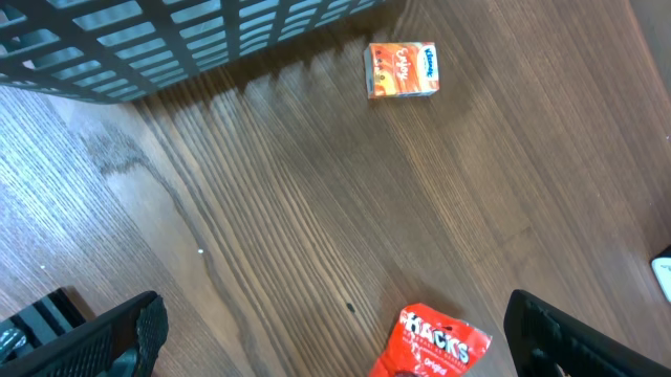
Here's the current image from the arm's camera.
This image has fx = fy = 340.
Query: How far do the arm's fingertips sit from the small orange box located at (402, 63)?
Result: Around 306 mm, I'd say.
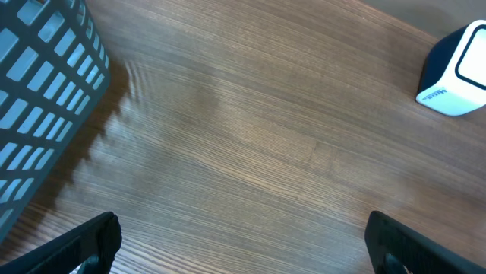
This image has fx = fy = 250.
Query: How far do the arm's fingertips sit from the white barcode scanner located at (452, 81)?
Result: Around 438 mm, I'd say.
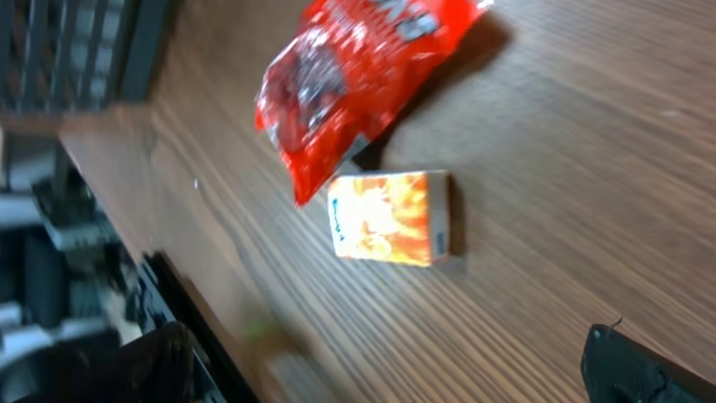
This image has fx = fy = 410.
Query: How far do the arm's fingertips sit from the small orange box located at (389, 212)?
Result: Around 139 mm, I'd say.
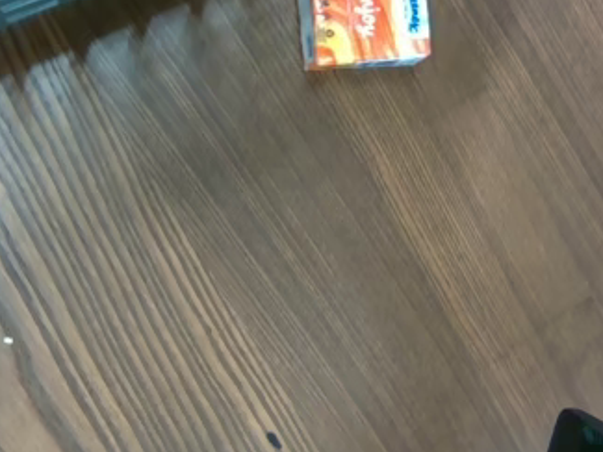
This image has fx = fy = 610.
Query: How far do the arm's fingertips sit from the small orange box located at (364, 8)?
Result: Around 306 mm, I'd say.
